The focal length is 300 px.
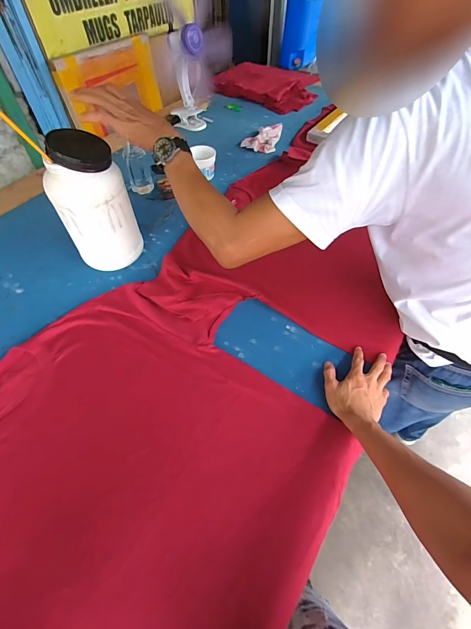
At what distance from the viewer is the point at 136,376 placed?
576mm

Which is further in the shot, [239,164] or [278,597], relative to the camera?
[239,164]

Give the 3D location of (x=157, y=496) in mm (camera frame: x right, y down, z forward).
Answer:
(-124, 288, 474)

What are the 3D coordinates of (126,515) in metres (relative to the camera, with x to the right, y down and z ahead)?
(-0.167, 0.306, 0.457)

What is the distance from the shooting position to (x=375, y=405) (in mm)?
524

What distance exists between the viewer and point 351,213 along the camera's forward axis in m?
0.419

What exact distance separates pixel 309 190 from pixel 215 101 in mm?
1178

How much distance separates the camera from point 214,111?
1250mm

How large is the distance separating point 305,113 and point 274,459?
134.9cm

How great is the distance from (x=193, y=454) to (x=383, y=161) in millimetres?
511

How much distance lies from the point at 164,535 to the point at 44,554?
17.2cm

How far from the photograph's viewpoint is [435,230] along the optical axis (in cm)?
41.8

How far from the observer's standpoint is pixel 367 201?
404 millimetres

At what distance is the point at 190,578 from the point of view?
0.415 m

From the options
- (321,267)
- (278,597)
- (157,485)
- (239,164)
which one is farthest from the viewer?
(239,164)

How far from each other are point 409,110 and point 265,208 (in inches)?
7.72

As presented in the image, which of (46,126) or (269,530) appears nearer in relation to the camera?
(269,530)

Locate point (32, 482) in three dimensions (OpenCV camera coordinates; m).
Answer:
(-0.324, 0.268, 0.478)

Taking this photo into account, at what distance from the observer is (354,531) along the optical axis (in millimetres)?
1124

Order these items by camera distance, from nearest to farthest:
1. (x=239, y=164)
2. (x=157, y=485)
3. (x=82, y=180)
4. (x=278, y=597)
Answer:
(x=278, y=597) → (x=157, y=485) → (x=82, y=180) → (x=239, y=164)

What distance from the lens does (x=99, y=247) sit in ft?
2.222

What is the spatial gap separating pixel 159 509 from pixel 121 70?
145.0cm

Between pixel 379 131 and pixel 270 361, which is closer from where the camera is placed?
pixel 379 131
